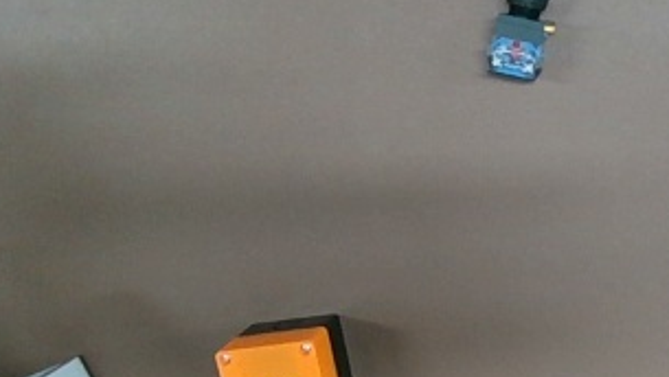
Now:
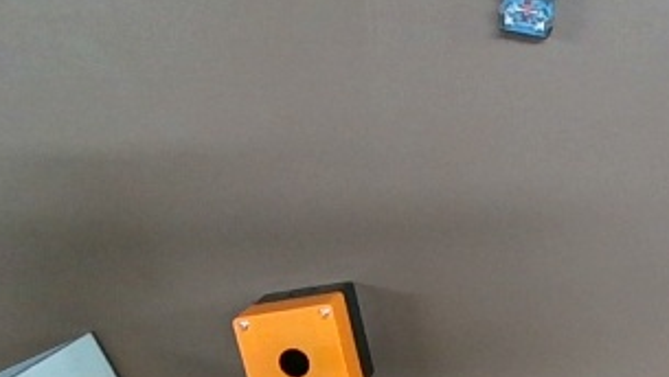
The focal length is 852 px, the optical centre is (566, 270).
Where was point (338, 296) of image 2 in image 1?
[322, 332]
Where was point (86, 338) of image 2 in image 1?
[73, 363]
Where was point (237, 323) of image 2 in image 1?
[220, 357]
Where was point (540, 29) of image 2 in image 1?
[528, 71]
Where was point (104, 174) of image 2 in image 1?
[93, 200]
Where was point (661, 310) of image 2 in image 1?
[645, 350]
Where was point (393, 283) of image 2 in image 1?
[378, 316]
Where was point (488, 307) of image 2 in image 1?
[472, 343]
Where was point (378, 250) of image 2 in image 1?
[364, 283]
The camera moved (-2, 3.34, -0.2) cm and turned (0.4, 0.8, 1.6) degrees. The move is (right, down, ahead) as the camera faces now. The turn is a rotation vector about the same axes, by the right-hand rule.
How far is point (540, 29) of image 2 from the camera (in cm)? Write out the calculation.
In image 1: (528, 71)
Lens distortion: small
With the camera's turn undone = (528, 71) rotated by (-0.4, -0.8, -1.6) degrees = (511, 78)
Parallax in y = 78 - 29 = 49 px
Pixels from centre = 78 - 270 = -192 px
Depth = (focal length · move down - pixels from centre · move ahead) / parallax = (852 · 3.34 - (-192) · (-0.2)) / 49 = (2845.68 - 38.4) / 49 = 2807.28 / 49 = 57.3 cm
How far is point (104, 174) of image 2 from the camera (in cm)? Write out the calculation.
In image 1: (93, 200)
Lens distortion: small
With the camera's turn undone = (93, 200) rotated by (-0.4, -0.8, -1.6) degrees = (76, 219)
Parallax in y = 219 - 174 = 45 px
Pixels from centre = 219 - 270 = -51 px
Depth = (focal length · move down - pixels from centre · move ahead) / parallax = (852 · 3.34 - (-51) · (-0.2)) / 45 = (2845.68 - 10.2) / 45 = 2835.48 / 45 = 63.0 cm
